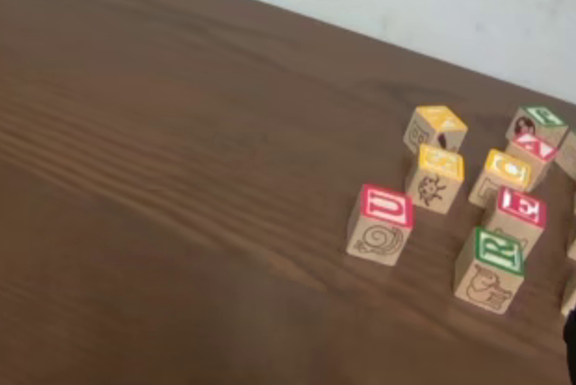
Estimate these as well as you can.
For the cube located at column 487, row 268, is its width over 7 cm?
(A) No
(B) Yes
A
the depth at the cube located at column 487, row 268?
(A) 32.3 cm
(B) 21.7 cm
A
